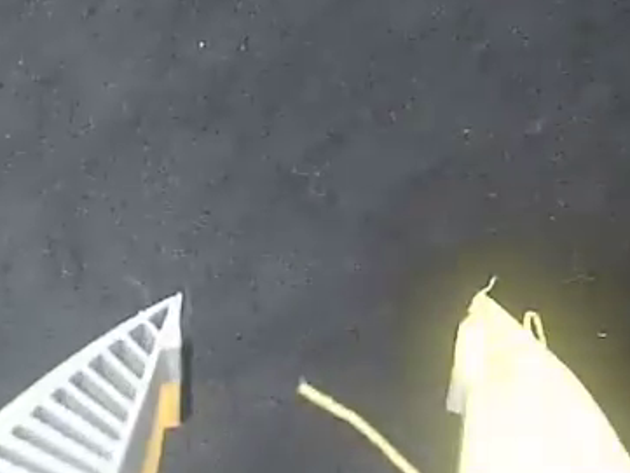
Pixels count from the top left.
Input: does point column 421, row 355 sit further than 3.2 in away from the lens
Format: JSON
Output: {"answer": true}
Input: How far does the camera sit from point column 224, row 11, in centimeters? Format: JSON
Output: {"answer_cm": 18.0}
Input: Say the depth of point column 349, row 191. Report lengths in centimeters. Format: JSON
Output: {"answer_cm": 18.3}
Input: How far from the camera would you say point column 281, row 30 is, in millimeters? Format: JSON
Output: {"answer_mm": 180}
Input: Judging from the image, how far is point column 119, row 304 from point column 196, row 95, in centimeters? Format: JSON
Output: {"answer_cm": 5.4}
